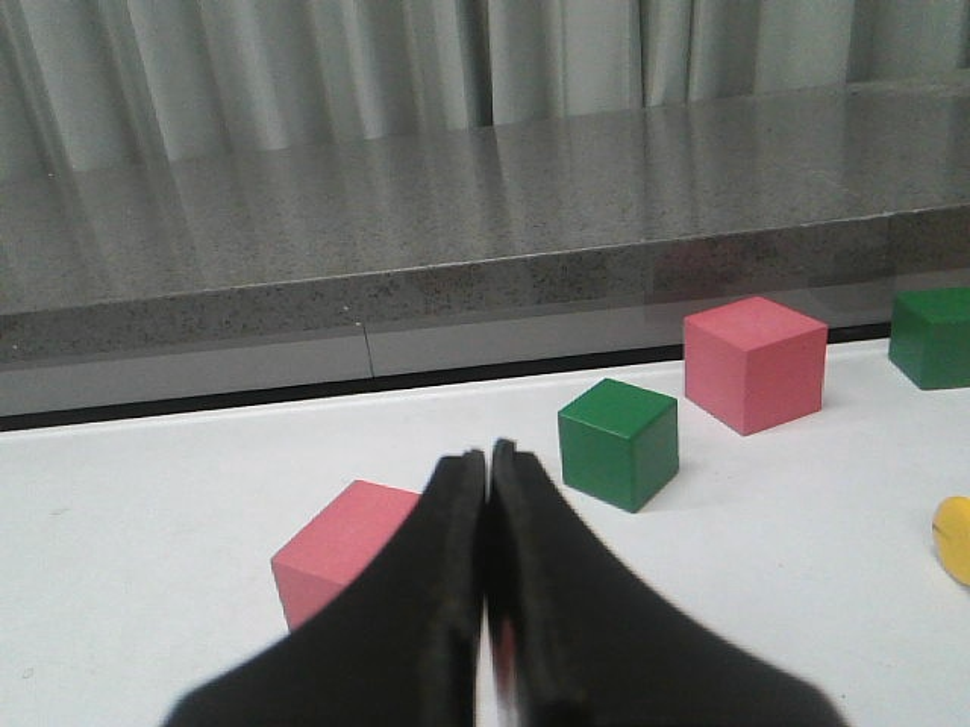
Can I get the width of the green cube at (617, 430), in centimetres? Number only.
6.4
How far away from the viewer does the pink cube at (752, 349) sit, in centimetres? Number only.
43.5
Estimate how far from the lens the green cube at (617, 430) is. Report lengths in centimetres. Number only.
39.1
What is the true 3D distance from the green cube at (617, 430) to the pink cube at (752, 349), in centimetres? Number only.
10.6
